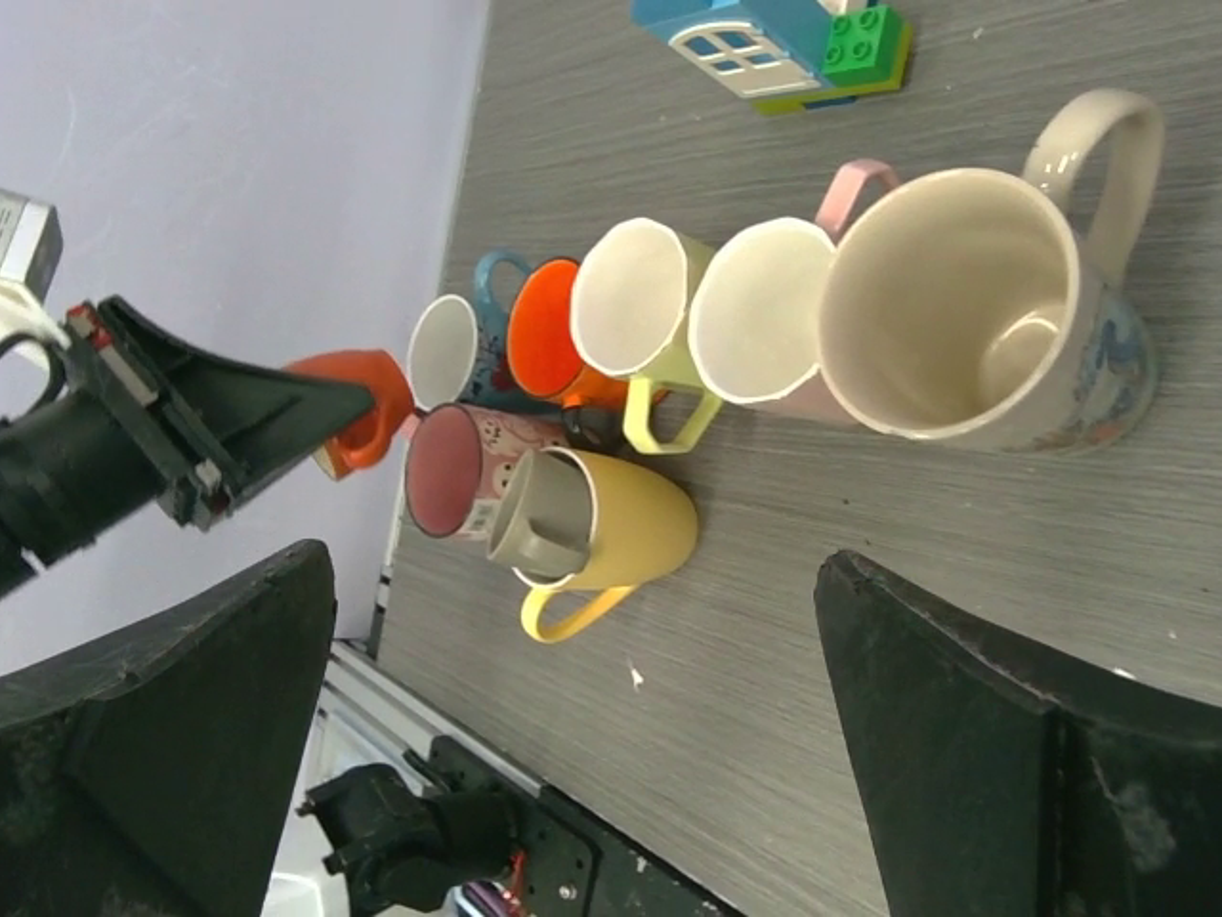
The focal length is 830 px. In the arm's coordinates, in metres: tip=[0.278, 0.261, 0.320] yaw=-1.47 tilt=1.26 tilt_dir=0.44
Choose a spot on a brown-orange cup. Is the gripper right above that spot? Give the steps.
Brown-orange cup: at (354, 449)
Going straight down, the gripper lands at: (1091, 622)
Offset right in the picture ≈ -0.251 m
Offset up in the picture ≈ 0.087 m
Picture right, in the arm's axes = (cos(yaw), sin(yaw)) = (cos(-1.47), sin(-1.47)) = (0.101, -0.995)
Picture up, in the arm's axes = (-sin(yaw), cos(yaw)) = (0.995, 0.101)
Move = offset right * picture right + offset up * picture up = -0.251 * (0.101, -0.995) + 0.087 * (0.995, 0.101) = (0.061, 0.259) m
New position = tip + move = (0.278, 0.261) + (0.061, 0.259) = (0.339, 0.520) m
Distance to move = sqrt(0.061^2 + 0.259^2) = 0.266 m
Lined up (within 0.02 m)? 0.266 >= 0.02, so no
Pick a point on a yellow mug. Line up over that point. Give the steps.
Yellow mug: at (648, 524)
Going straight down, the gripper lands at: (1091, 622)
Offset right in the picture ≈ -0.204 m
Offset up in the picture ≈ 0.063 m
Picture right, in the arm's axes = (cos(yaw), sin(yaw)) = (cos(-1.47), sin(-1.47)) = (0.101, -0.995)
Picture up, in the arm's axes = (-sin(yaw), cos(yaw)) = (0.995, 0.101)
Move = offset right * picture right + offset up * picture up = -0.204 * (0.101, -0.995) + 0.063 * (0.995, 0.101) = (0.042, 0.209) m
New position = tip + move = (0.278, 0.261) + (0.042, 0.209) = (0.320, 0.470) m
Distance to move = sqrt(0.042^2 + 0.209^2) = 0.213 m
Lined up already (within 0.02 m)? 0.213 >= 0.02, so no
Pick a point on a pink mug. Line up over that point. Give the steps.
Pink mug: at (472, 440)
Going straight down, the gripper lands at: (1091, 622)
Offset right in the picture ≈ -0.288 m
Offset up in the picture ≈ 0.118 m
Picture right, in the arm's axes = (cos(yaw), sin(yaw)) = (cos(-1.47), sin(-1.47)) = (0.101, -0.995)
Picture up, in the arm's axes = (-sin(yaw), cos(yaw)) = (0.995, 0.101)
Move = offset right * picture right + offset up * picture up = -0.288 * (0.101, -0.995) + 0.118 * (0.995, 0.101) = (0.088, 0.298) m
New position = tip + move = (0.278, 0.261) + (0.088, 0.298) = (0.366, 0.559) m
Distance to move = sqrt(0.088^2 + 0.298^2) = 0.311 m
Lined up already (within 0.02 m)? 0.311 >= 0.02, so no
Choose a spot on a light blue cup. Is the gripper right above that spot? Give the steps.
Light blue cup: at (461, 333)
Going straight down, the gripper lands at: (1091, 622)
Offset right in the picture ≈ -0.323 m
Offset up in the picture ≈ 0.202 m
Picture right, in the arm's axes = (cos(yaw), sin(yaw)) = (cos(-1.47), sin(-1.47)) = (0.101, -0.995)
Picture up, in the arm's axes = (-sin(yaw), cos(yaw)) = (0.995, 0.101)
Move = offset right * picture right + offset up * picture up = -0.323 * (0.101, -0.995) + 0.202 * (0.995, 0.101) = (0.168, 0.342) m
New position = tip + move = (0.278, 0.261) + (0.168, 0.342) = (0.446, 0.603) m
Distance to move = sqrt(0.168^2 + 0.342^2) = 0.381 m
Lined up (within 0.02 m)? 0.381 >= 0.02, so no
